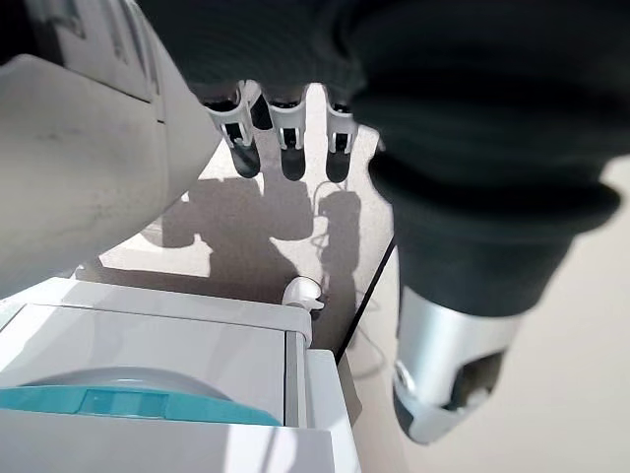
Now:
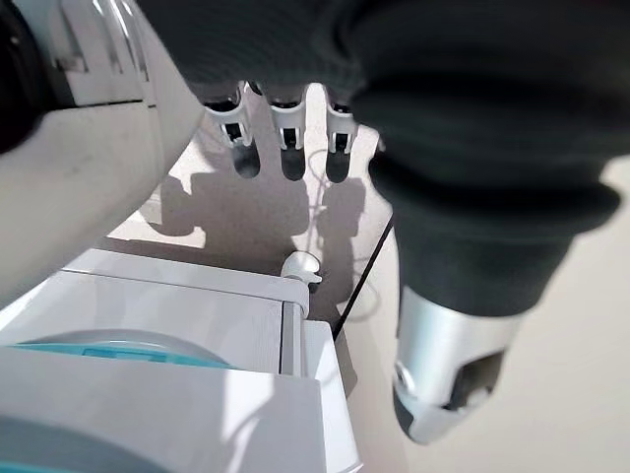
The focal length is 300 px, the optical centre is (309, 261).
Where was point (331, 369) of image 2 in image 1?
[336, 401]
